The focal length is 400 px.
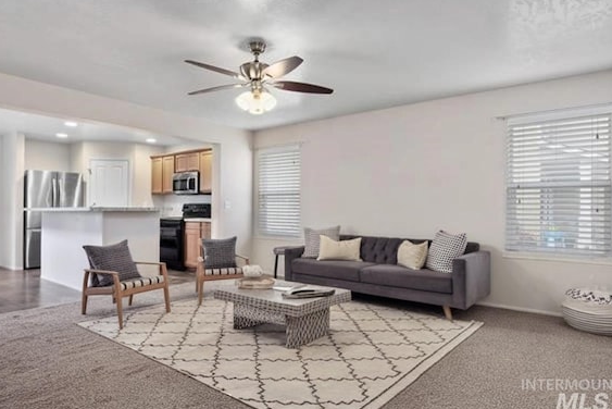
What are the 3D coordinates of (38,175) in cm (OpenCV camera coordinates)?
(-497, -53, 732)

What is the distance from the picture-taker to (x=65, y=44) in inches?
131

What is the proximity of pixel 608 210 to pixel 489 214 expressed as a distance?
109cm

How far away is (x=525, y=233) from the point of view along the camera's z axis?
173 inches

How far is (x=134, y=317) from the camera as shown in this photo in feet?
13.1

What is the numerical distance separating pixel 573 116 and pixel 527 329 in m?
2.22

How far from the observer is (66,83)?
432cm

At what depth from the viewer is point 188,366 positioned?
278 centimetres

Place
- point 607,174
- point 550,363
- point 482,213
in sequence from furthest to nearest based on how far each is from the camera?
1. point 482,213
2. point 607,174
3. point 550,363

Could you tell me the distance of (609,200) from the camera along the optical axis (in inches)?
154

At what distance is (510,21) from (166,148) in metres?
7.45

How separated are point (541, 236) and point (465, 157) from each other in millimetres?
1210

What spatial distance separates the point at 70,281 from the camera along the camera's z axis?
5433 mm

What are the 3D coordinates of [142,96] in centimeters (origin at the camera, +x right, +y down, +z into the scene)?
(-199, -132, 484)

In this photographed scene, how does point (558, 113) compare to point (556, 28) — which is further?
point (558, 113)

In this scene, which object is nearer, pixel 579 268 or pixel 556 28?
pixel 556 28

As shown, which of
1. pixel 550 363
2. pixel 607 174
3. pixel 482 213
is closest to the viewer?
pixel 550 363

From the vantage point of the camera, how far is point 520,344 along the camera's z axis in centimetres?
329

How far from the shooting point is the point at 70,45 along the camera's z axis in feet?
11.0

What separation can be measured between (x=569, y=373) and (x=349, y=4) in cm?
292

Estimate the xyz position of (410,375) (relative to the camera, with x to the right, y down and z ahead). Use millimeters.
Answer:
(703, 1154, 2656)

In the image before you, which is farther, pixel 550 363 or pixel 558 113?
pixel 558 113

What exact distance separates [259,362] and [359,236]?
3.04 meters
